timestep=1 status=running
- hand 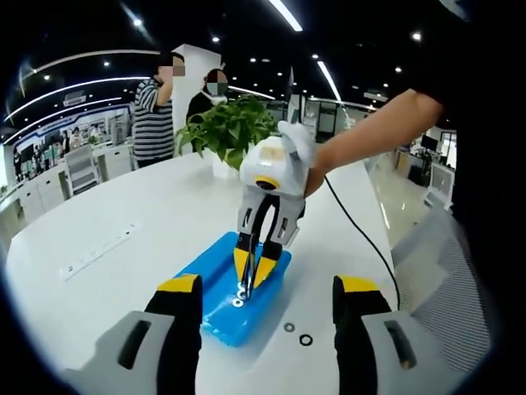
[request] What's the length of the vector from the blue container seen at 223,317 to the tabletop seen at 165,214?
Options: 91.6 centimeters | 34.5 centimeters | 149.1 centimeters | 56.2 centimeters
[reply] 34.5 centimeters
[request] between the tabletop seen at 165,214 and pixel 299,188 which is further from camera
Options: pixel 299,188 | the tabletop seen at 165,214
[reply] the tabletop seen at 165,214
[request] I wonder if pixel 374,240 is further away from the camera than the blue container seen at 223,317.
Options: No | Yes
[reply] Yes
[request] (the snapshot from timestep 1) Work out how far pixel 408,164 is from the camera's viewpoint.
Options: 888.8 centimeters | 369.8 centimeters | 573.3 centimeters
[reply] 369.8 centimeters
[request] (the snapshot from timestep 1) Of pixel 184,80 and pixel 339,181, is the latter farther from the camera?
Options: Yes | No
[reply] No
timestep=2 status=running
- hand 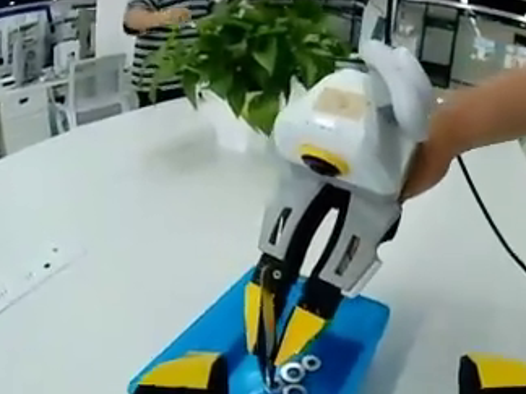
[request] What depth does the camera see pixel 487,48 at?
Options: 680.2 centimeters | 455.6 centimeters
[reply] 455.6 centimeters
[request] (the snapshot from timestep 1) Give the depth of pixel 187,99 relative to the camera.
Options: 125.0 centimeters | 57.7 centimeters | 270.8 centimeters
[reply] 270.8 centimeters
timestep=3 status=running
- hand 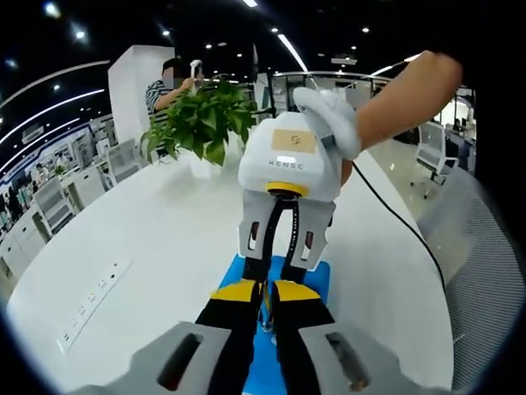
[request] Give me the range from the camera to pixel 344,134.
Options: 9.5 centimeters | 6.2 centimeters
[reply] 9.5 centimeters
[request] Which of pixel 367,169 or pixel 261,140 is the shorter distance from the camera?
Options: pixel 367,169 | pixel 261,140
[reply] pixel 261,140
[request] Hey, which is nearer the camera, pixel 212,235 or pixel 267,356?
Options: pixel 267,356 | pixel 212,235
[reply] pixel 267,356
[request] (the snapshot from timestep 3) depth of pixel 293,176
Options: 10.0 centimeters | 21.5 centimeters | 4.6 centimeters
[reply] 10.0 centimeters
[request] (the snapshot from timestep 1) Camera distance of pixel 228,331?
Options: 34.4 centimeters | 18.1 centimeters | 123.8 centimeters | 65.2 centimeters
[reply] 18.1 centimeters
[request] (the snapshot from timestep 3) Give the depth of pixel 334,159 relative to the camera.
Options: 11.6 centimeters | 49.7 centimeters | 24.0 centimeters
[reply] 11.6 centimeters
